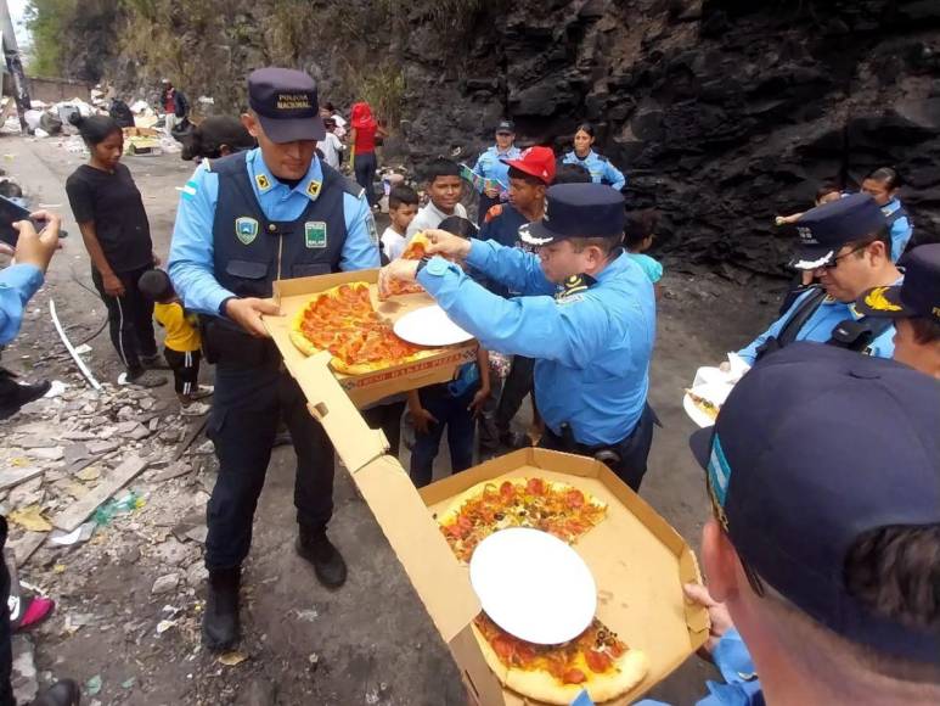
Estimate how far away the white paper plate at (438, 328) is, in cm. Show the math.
Endpoints: (393, 326), (473, 338)
Real size ≈ 37.1 cm
Apparent size = √((473 - 393)² + (338 - 326)²) = 81 px
Focal length ≈ 530 px
Depth = focal length · real size / apparent size = 530 · 37.1 / 81 = 242.8 cm
